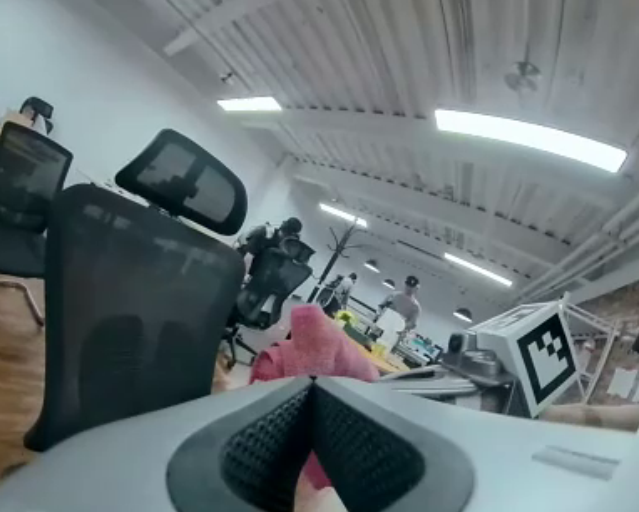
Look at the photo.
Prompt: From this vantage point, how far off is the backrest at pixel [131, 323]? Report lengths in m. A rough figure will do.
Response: It's roughly 0.45 m from the lens.

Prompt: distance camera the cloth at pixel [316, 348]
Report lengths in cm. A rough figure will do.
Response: I'd estimate 17 cm.

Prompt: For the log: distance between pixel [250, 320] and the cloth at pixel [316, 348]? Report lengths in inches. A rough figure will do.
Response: approx 79 in

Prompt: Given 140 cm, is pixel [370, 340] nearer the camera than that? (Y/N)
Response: N

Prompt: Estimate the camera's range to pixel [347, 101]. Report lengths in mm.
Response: 2741 mm.

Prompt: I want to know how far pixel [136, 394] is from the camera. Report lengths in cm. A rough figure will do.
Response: 45 cm from the camera.

